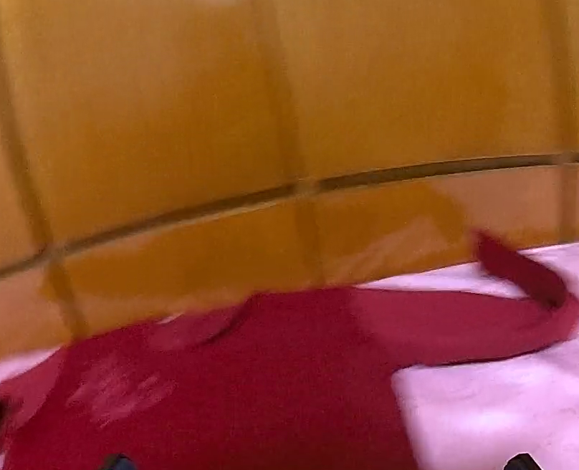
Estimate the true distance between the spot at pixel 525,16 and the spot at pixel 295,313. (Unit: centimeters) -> ~52.7 cm
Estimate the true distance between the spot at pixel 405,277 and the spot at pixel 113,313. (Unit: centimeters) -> ~45.2 cm
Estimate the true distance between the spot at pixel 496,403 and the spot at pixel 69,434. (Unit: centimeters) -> ~40.8 cm
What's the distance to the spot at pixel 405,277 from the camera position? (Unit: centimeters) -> Around 58.0 cm.
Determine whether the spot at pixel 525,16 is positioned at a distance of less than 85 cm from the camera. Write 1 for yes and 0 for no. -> 1
